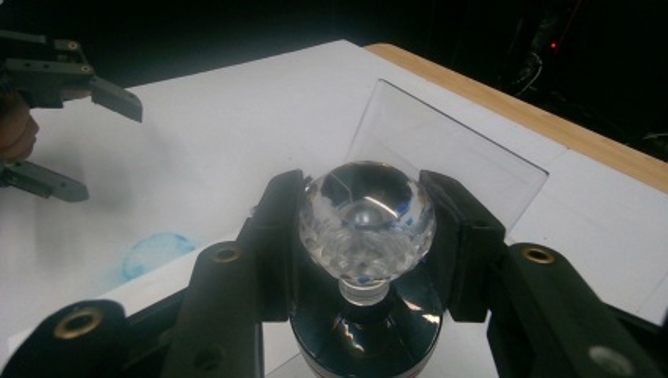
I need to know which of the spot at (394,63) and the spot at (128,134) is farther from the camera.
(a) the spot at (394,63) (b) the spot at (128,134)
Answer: a
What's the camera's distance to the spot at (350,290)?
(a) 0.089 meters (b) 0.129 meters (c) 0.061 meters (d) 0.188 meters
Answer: a
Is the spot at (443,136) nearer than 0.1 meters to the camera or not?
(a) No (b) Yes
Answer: a
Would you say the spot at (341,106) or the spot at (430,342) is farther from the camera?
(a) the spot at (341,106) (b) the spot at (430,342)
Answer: a
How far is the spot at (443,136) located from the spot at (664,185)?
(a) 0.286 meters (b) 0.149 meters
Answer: a
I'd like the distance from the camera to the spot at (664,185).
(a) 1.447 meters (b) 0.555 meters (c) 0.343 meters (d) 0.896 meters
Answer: c
